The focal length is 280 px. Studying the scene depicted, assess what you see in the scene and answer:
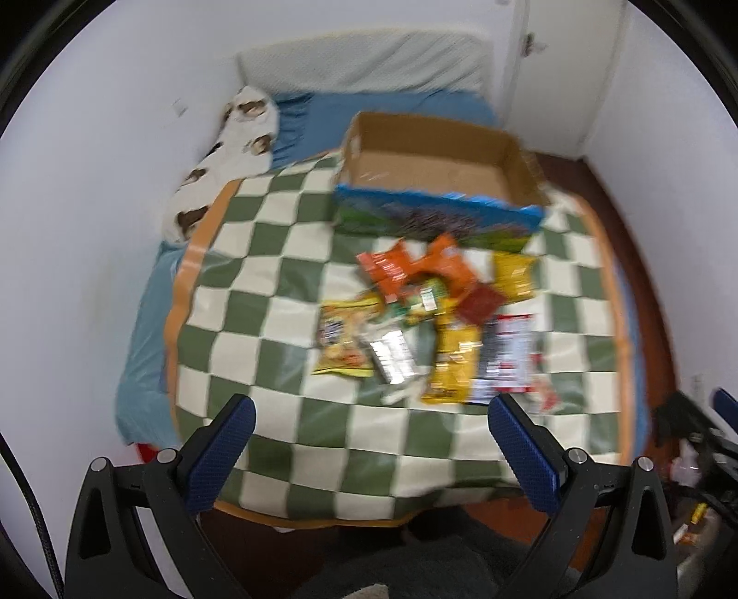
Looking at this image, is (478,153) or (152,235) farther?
(152,235)

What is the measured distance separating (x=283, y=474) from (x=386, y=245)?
1.249 ft

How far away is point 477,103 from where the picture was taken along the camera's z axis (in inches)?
46.97

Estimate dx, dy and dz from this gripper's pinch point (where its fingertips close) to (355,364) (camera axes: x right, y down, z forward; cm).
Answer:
(-2.0, 3.7, 25.5)

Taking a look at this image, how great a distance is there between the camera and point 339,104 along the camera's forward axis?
1.23 m

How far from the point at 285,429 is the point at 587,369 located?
19.33 inches

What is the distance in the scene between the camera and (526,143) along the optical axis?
1657 millimetres

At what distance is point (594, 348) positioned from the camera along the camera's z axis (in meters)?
0.38

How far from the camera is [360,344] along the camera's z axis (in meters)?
0.40

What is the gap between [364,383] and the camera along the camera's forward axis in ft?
1.27

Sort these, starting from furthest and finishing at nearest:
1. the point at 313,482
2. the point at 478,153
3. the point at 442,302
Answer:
1. the point at 478,153
2. the point at 442,302
3. the point at 313,482

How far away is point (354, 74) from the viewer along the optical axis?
47.60 inches

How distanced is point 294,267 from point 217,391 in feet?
0.74

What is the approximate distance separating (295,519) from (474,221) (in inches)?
21.12

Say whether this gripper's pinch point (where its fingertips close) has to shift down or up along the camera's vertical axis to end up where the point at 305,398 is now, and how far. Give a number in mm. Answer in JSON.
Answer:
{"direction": "down", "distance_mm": 85}

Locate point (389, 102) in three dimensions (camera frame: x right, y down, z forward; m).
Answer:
(0.108, -1.130, 1.220)

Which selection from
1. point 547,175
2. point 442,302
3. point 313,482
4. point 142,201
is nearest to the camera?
point 313,482

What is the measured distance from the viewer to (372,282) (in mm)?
418

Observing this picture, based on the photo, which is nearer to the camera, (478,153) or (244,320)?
(244,320)

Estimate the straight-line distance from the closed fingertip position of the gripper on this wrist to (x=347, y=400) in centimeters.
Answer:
26.5

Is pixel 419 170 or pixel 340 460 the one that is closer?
pixel 340 460

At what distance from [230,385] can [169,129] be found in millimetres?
1099

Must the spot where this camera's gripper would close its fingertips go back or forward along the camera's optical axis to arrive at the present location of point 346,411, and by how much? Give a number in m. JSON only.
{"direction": "forward", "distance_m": 0.244}

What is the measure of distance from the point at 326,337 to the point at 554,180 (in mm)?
2058

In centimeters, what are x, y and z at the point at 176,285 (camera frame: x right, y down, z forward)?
(-32.2, -4.5, 39.2)

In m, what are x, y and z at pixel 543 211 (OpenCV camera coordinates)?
(0.249, -0.145, 0.334)

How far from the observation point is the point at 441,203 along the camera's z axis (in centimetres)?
35.5
